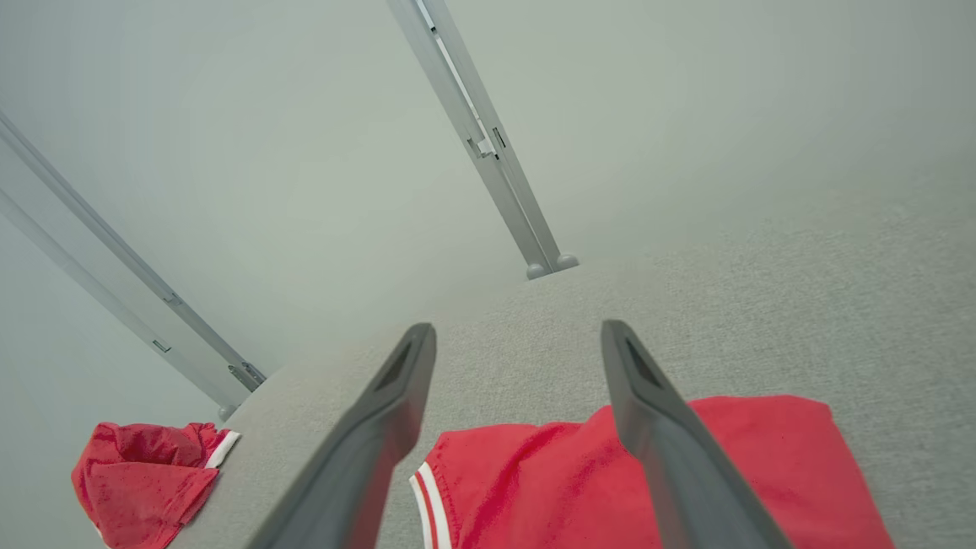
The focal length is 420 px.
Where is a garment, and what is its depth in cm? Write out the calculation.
Position in the image: (144, 473)
Opposite edges: (84, 450), (197, 510)
Span in pixels = sqrt((197 - 84)^2 + (510 - 450)^2) = 128 px
Actual span: about 13.4 cm
Depth = focal length * actual span / span in pixels = 420 * 13.4 / 128 = 44.0 cm
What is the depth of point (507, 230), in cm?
80.4
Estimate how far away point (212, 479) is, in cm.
46.5
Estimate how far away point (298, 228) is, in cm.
91.7
